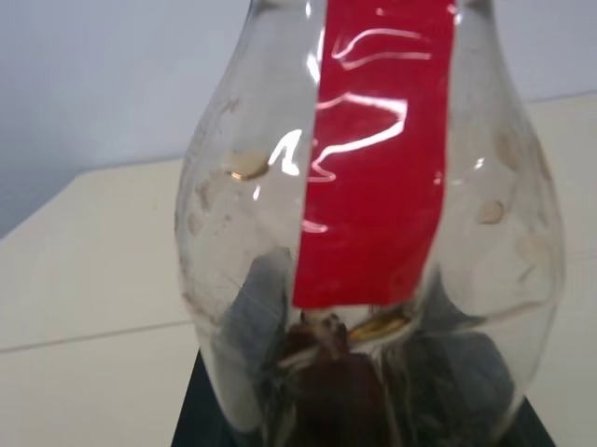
The surface at x=58, y=351 is how far from the camera?
1. 549mm
2. 255mm
=> 2
Let me know the depth of the surface at x=128, y=343.
1. 2484mm
2. 537mm
3. 1155mm
4. 250mm
=> 4
I want to know how far the surface at x=77, y=178 is from the camera.
1. 1274mm
2. 159mm
3. 637mm
4. 318mm
=> 3
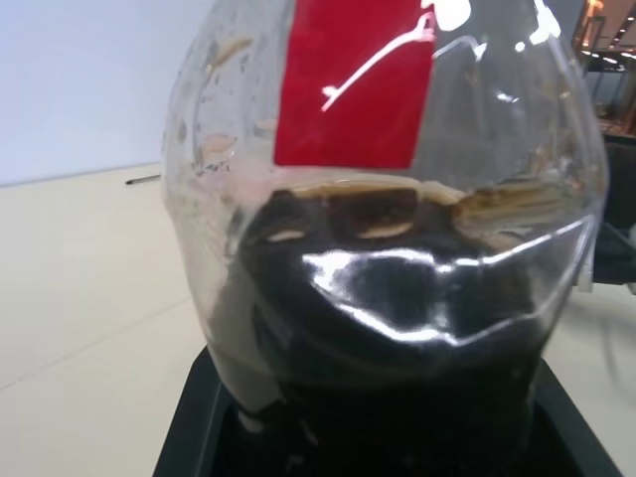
The surface at x=74, y=421 is how far from the camera?
1. 127mm
2. 216mm
=> 2
Let me know the depth of the surface at x=489, y=362.
1. 64mm
2. 44mm
3. 137mm
4. 94mm
=> 1
I want to know how far the surface at x=396, y=390 is from the camera.
1. 60mm
2. 123mm
3. 29mm
4. 14mm
=> 1
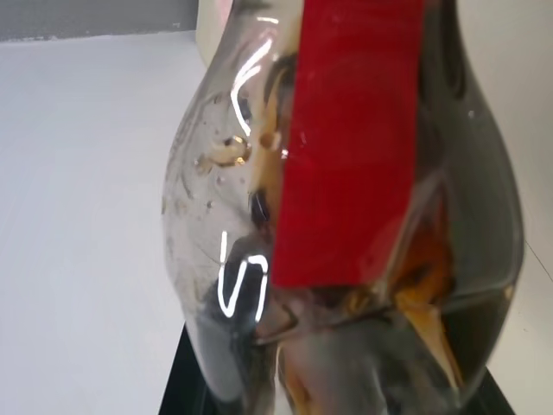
The surface at x=8, y=296 is how far from the camera?
1. 436mm
2. 819mm
3. 232mm
=> 1
Let me know the depth of the surface at x=68, y=196.
1. 552mm
2. 168mm
3. 305mm
=> 1
I want to know how far the surface at x=12, y=218 is from the camera.
1. 504mm
2. 861mm
=> 1
